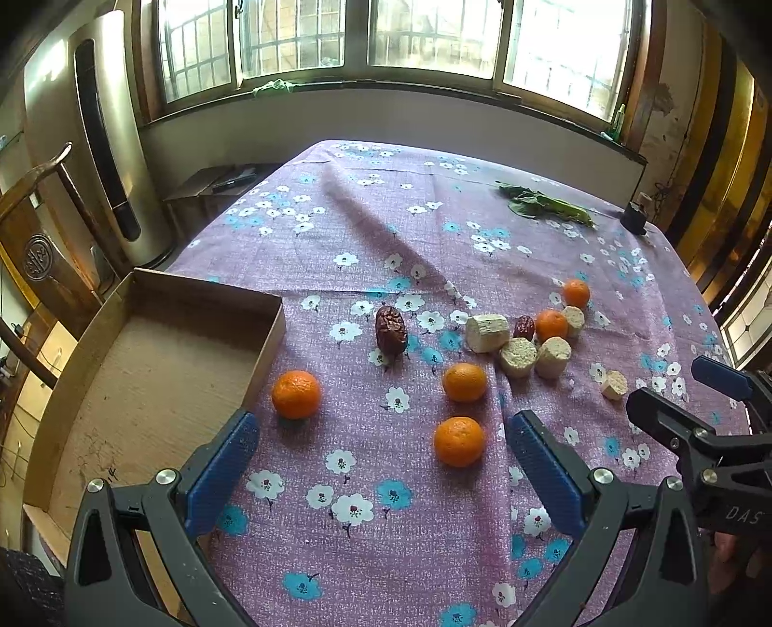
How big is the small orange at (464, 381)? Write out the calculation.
Real size ≈ 2.9 cm
Edges: (464, 362), (464, 402)
Size in the image = 402 − 362 = 40 px
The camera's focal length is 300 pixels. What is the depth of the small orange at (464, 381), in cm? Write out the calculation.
Distance = focal length × real size ÷ size in the image = 300 × 2.9 ÷ 40 = 21.8 cm
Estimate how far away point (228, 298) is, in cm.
24.3
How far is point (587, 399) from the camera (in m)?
0.218
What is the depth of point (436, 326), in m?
0.269
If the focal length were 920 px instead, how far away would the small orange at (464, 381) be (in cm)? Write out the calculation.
Distance = focal length × real size ÷ size in the image = 920 × 2.9 ÷ 40 = 66.7 cm
